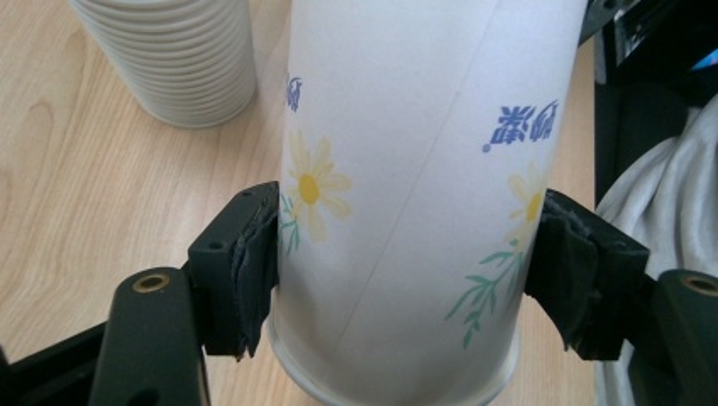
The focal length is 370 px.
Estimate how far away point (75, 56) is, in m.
0.215
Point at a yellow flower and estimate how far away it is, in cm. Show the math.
Position in the image: (320, 181)
Opposite edges: (320, 141), (320, 241)
Apparent size = 241 − 141 = 100 px
Physical size ≈ 2.0 cm
Depth = focal length × physical size / apparent size = 370 × 2.0 / 100 = 7.4 cm
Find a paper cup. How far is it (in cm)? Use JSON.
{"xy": [427, 80], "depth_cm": 5.9}
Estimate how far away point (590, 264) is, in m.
0.072
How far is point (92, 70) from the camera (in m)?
0.215
